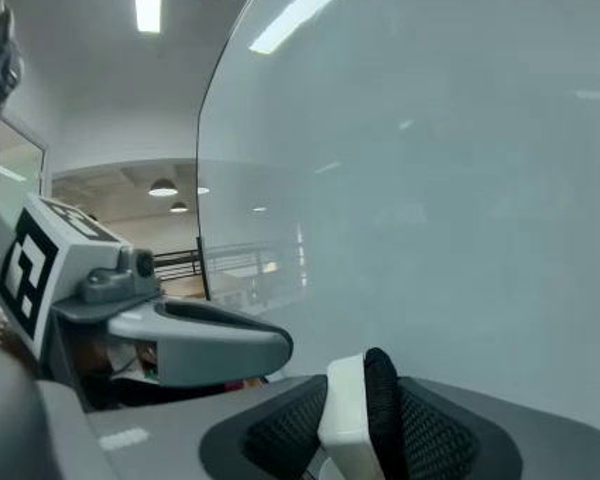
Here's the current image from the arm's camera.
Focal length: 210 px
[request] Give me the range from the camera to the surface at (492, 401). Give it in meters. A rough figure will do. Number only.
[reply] 0.05
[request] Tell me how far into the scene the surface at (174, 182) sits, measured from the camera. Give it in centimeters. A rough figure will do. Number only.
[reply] 350
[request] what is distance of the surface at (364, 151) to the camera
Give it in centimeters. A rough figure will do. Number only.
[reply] 14
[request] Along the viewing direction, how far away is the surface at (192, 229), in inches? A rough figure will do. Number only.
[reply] 160
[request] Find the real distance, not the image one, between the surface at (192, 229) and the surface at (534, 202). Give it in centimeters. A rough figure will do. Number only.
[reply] 452
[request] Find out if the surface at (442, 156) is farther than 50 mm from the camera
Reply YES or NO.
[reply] YES
